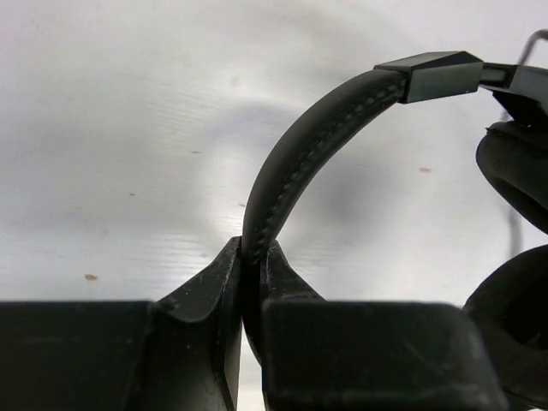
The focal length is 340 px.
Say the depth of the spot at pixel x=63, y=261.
~20.5 cm
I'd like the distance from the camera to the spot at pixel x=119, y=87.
~20.1 cm
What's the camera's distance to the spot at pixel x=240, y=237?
~14.5 cm
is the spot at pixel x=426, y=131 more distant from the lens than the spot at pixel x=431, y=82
Yes
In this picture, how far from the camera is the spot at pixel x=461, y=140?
~30.5 cm
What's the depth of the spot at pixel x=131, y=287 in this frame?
~22.2 cm
